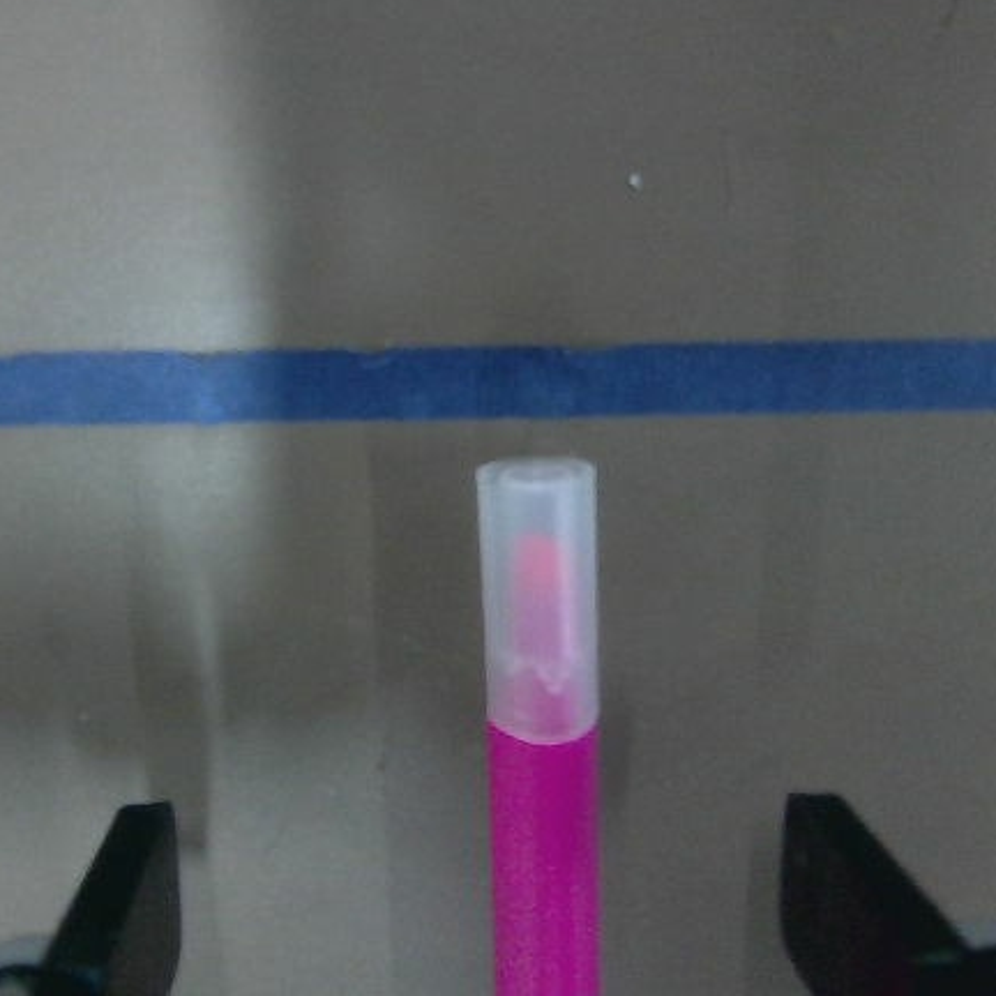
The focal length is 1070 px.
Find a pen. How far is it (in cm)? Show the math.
Pixel: (536, 501)
Edge pixels: (490, 728), (596, 726)
Size in pixels = √((596 - 490)² + (728 - 726)²) = 106 px
Real size ≈ 1.5 cm
Distance from the camera = focal length · real size / size in pixels = 1070 · 1.5 / 106 = 15.1 cm
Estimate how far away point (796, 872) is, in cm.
14.2
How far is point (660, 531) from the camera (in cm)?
15.1
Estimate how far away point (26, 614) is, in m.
0.15
